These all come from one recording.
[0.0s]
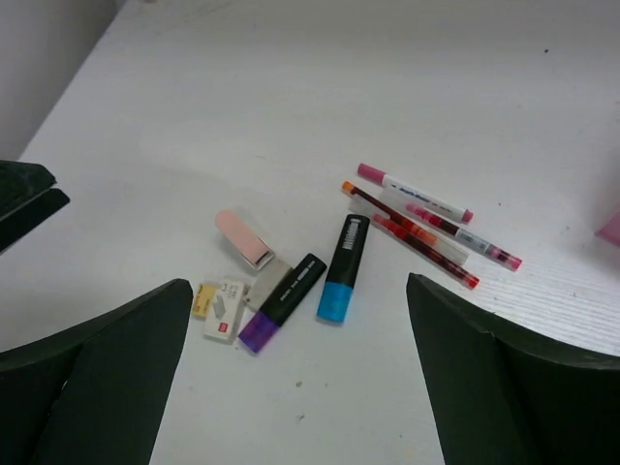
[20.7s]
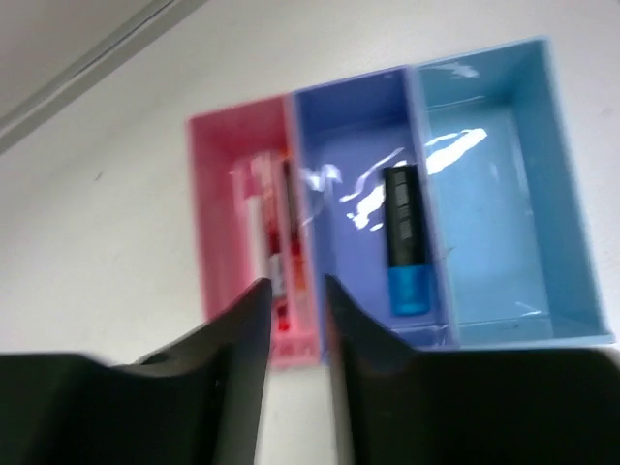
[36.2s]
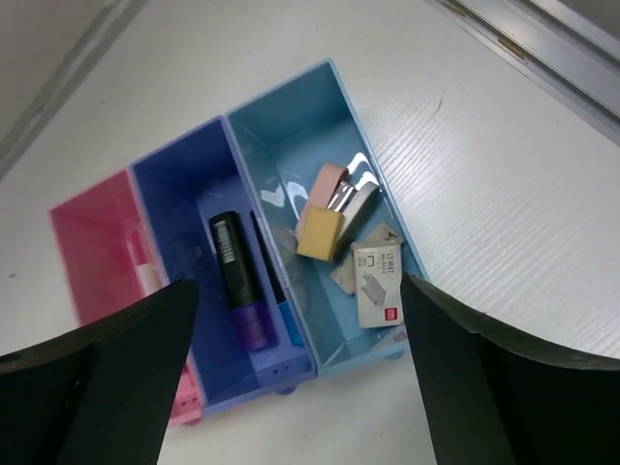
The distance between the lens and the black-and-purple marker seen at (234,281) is 28.1 centimeters.
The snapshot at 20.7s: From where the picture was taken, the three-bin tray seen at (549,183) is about 22.7 centimeters away.
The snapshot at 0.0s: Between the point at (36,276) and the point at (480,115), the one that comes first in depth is the point at (480,115).
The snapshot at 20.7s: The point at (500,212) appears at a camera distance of 26.6 centimeters.
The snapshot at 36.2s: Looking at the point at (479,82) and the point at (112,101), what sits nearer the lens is the point at (479,82).
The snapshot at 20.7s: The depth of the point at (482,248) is 26.7 centimeters.
